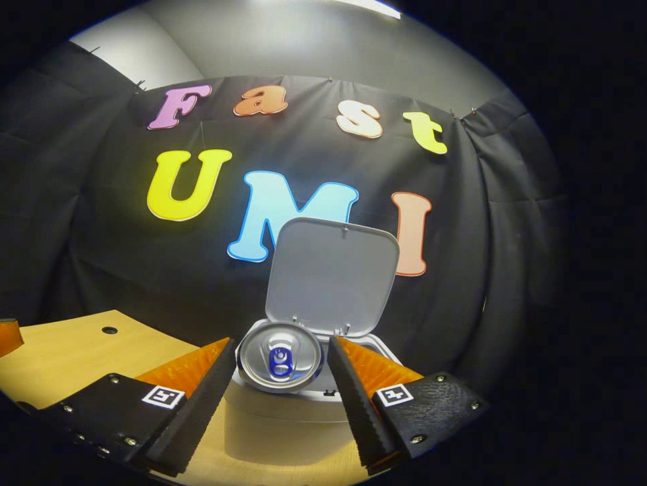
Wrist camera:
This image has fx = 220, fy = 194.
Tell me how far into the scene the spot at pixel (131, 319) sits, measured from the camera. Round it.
46 cm.

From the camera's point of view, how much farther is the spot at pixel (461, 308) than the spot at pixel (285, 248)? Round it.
33 cm more distance.

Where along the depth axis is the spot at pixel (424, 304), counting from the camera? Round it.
63 cm, roughly.

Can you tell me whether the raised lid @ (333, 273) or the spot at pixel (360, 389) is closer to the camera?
Should be the spot at pixel (360, 389).

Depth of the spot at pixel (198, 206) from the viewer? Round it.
I'd say 57 cm.

